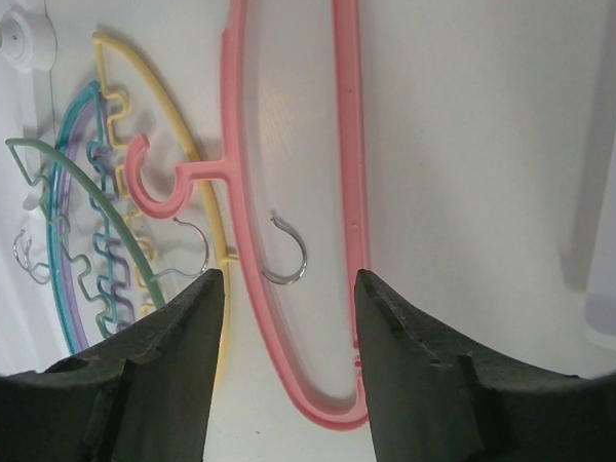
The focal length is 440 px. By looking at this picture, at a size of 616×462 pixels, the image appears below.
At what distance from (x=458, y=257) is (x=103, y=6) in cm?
37.2

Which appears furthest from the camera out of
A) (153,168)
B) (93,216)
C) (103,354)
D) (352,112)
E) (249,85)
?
(93,216)

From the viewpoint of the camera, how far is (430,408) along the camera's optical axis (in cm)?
7.1

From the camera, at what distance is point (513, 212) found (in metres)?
0.26

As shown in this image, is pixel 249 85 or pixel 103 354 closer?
pixel 103 354

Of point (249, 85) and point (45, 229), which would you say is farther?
point (45, 229)

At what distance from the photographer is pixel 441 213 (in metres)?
0.28

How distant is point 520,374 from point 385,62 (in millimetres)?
243

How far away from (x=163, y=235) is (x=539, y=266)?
0.31 meters

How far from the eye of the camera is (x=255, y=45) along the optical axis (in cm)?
32.0

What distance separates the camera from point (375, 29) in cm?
27.4

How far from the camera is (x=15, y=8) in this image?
42.6 cm

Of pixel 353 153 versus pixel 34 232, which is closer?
pixel 353 153

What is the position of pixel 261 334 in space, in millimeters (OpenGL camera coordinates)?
(-39, -85, -366)

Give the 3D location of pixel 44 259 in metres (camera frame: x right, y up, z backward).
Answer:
(-0.330, -0.035, -0.541)

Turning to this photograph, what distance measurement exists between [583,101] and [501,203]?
6.6 centimetres

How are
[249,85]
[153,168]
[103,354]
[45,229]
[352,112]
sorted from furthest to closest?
[45,229] > [153,168] > [249,85] > [352,112] > [103,354]

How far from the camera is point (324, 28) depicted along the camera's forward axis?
11.42 inches

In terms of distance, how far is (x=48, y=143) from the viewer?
0.47m

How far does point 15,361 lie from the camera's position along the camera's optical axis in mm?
654

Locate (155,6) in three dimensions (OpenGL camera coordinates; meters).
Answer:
(-0.127, 0.186, -0.359)

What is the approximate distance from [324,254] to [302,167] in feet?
0.21

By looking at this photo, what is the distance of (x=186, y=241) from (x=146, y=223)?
0.178ft
